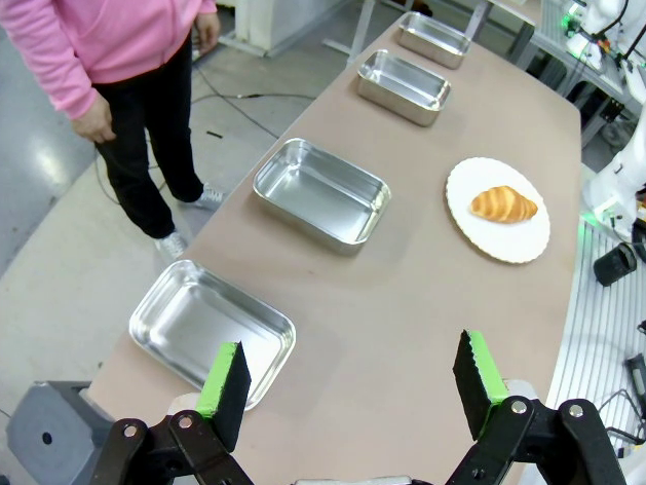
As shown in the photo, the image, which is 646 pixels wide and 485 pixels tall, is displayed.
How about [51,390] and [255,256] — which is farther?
[51,390]

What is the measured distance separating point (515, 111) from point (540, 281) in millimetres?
456

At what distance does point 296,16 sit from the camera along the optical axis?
209.7cm

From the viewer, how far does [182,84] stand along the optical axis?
0.942m

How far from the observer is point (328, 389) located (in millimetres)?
458

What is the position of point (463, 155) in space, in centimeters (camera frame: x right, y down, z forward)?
(27.8, -17.2, 69.0)

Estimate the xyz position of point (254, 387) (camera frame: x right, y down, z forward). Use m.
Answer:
(-0.086, 0.181, 0.436)

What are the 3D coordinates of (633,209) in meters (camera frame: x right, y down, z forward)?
(0.897, -0.101, 0.808)

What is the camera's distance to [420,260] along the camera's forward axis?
56.5 centimetres

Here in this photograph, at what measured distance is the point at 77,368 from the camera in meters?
1.212

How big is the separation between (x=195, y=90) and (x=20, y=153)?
3.665ft

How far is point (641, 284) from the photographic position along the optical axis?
82.4 centimetres

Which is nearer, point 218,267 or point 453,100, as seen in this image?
point 218,267

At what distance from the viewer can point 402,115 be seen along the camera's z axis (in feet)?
2.310

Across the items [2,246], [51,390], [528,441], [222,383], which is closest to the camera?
[528,441]

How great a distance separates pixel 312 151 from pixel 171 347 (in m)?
0.356

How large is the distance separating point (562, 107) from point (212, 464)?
1.147 meters

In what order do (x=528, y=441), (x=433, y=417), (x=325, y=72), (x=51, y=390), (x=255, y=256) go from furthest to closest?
(x=325, y=72), (x=51, y=390), (x=255, y=256), (x=433, y=417), (x=528, y=441)

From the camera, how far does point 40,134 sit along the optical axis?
166.0cm

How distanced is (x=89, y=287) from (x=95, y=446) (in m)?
0.865

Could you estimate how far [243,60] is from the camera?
6.805ft

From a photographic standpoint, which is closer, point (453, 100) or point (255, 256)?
point (255, 256)

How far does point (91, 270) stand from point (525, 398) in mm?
1689
